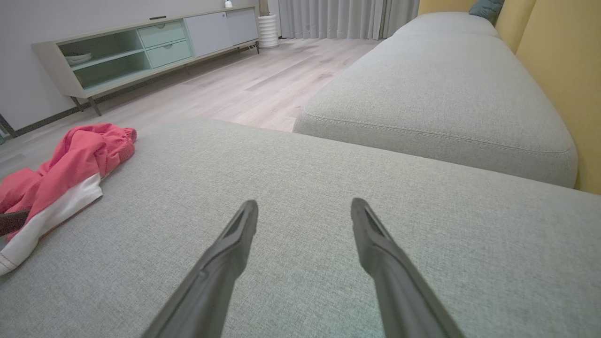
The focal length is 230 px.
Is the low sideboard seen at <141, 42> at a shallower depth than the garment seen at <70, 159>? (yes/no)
no
